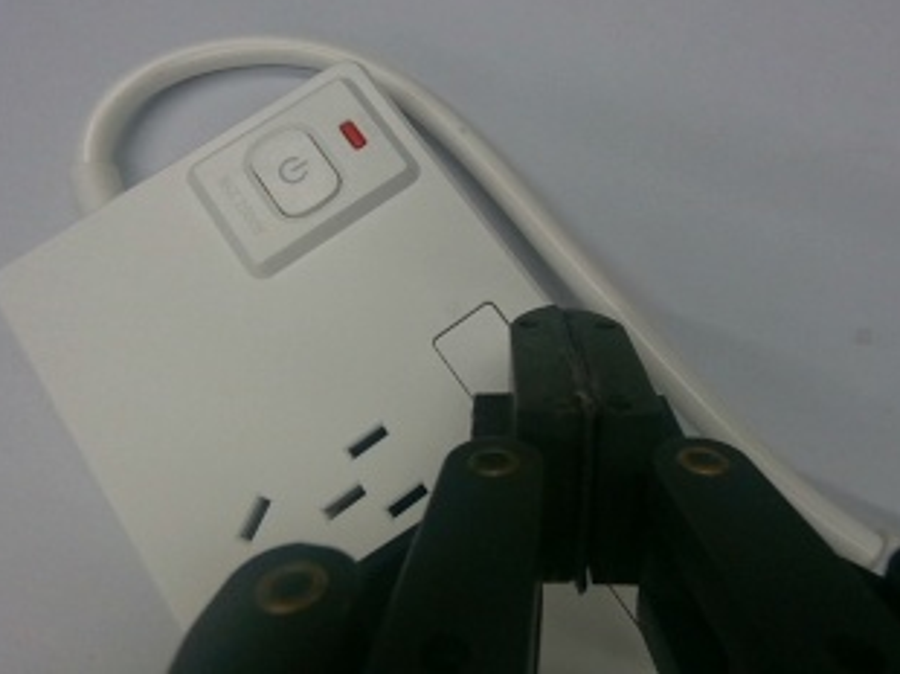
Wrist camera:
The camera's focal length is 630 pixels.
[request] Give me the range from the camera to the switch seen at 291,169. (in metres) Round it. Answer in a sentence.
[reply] The switch seen at 291,169 sits 0.12 meters from the camera.
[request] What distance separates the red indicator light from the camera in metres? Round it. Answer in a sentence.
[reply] Along the camera's viewing axis, the red indicator light is 0.13 meters out.
